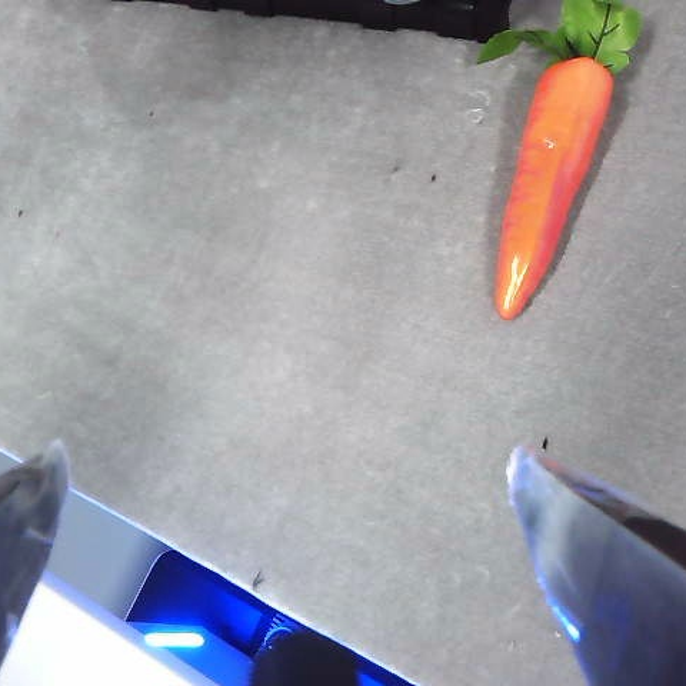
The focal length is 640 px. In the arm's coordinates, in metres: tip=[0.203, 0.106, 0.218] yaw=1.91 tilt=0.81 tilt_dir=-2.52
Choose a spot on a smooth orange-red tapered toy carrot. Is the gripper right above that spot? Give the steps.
Smooth orange-red tapered toy carrot: at (570, 103)
Spot straight below the gripper: (407, 552)
Gap right in the image: about 0.100 m
Gap up in the image: about 0.213 m
Image right, in the arm's axes = (cos(yaw), sin(yaw)) = (cos(1.91), sin(1.91)) = (-0.333, 0.943)
Image up, in the arm's axes = (-sin(yaw), cos(yaw)) = (-0.943, -0.333)
Move = gap right * image right + gap up * image up = 0.100 * (-0.333, 0.943) + 0.213 * (-0.943, -0.333) = (-0.234, 0.023) m
New position = tip + move = (0.203, 0.106) + (-0.234, 0.023) = (-0.031, 0.129) m
Distance to move = sqrt((-0.234)^2 + 0.023^2) = 0.235 m
Lined up (within 0.02 m)? 0.235 >= 0.02, so no
